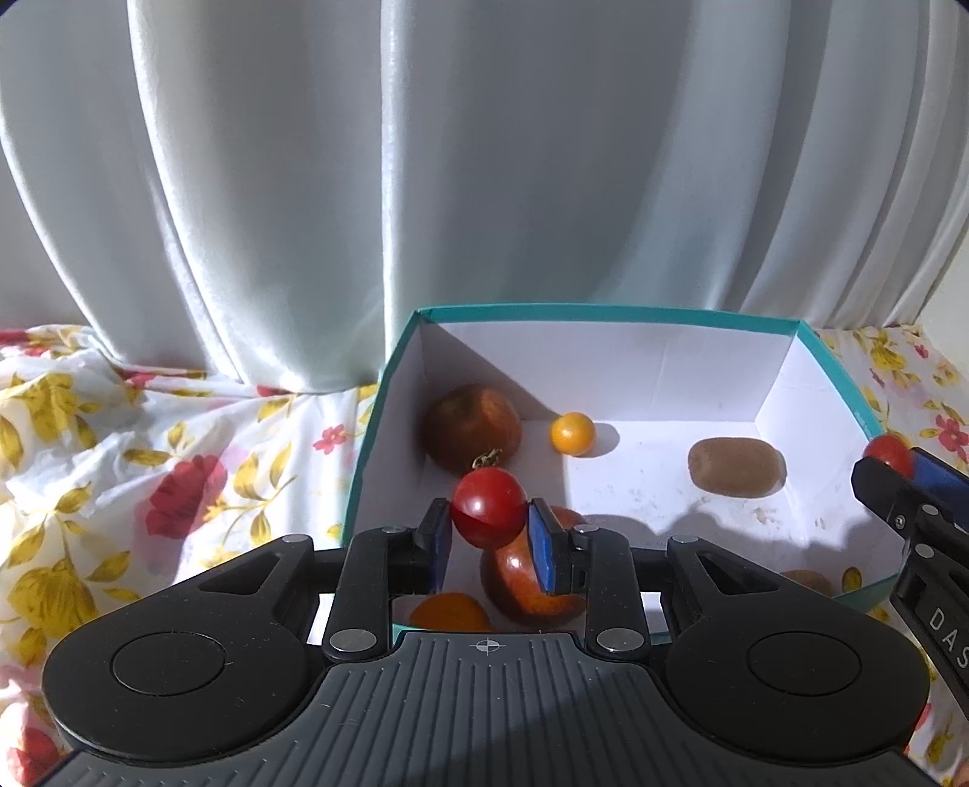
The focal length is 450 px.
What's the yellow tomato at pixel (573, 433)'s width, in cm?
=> 3.3
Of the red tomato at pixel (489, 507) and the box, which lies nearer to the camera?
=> red tomato
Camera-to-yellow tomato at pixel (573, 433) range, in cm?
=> 31.8
